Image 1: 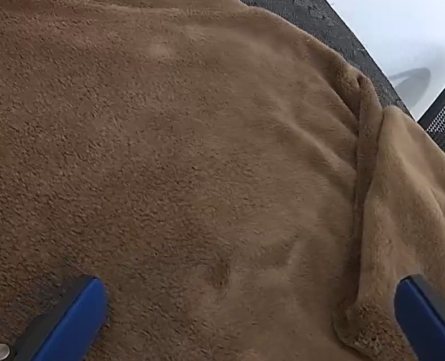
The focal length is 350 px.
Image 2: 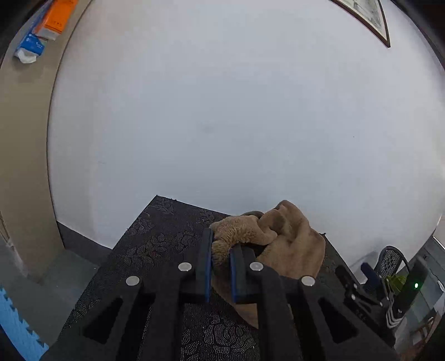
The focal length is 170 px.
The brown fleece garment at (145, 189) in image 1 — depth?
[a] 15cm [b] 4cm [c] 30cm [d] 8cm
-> [a]
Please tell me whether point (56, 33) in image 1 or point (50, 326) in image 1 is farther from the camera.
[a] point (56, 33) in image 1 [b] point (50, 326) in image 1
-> [a]
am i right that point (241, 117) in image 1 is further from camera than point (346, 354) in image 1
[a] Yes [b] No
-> [a]
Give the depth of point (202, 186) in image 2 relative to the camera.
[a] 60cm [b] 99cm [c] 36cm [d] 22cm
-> [a]
